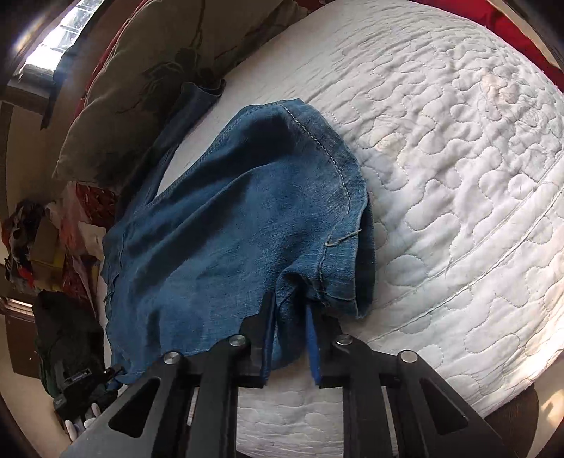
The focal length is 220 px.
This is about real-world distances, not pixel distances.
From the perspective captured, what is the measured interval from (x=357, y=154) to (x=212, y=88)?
0.951 feet

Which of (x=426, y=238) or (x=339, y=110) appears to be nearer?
(x=426, y=238)

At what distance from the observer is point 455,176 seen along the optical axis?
0.095 meters

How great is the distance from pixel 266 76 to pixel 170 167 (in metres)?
0.204

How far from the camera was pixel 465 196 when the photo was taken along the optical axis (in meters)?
0.091

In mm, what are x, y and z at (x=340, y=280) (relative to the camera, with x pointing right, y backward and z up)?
(26, -102, -18)

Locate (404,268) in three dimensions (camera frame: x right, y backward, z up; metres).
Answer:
(0.064, -0.106, -0.014)

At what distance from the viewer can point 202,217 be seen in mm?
185

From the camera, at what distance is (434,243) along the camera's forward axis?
0.099 meters

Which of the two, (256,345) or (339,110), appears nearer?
(256,345)

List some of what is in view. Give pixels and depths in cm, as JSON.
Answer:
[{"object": "folded leg", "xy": [246, 218], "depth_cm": 16.5}, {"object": "mattress", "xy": [458, 158], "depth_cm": 9.4}]

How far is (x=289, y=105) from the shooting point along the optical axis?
0.453 feet

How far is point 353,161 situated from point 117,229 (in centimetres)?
47.3

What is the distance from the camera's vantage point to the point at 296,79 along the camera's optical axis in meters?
0.186

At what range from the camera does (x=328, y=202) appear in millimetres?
129

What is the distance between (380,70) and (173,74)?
0.362 m

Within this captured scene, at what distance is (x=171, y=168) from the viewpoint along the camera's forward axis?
0.962 feet

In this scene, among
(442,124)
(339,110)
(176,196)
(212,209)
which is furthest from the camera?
(176,196)
